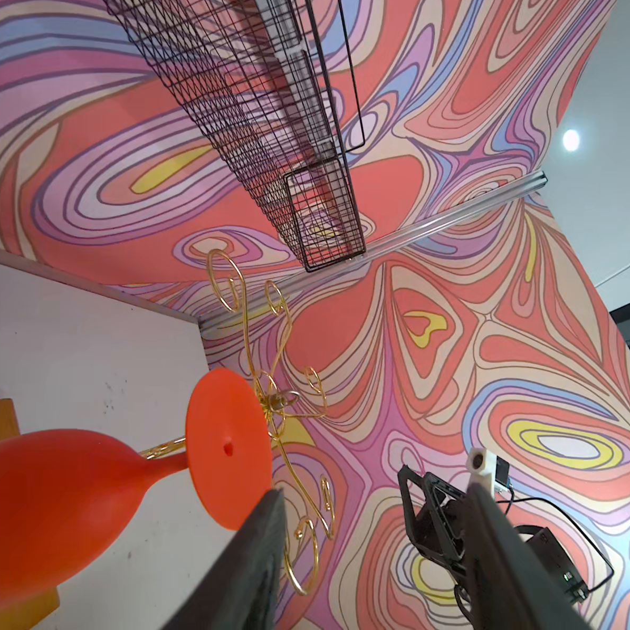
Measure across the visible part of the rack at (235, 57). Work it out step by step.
True span ≈ 17.9 cm
Edges: (210, 141), (324, 55)
Apparent span = √((324 − 210)² + (141 − 55)²) = 143 px
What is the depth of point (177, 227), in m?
0.60
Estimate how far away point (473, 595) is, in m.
0.09
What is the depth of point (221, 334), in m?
0.94
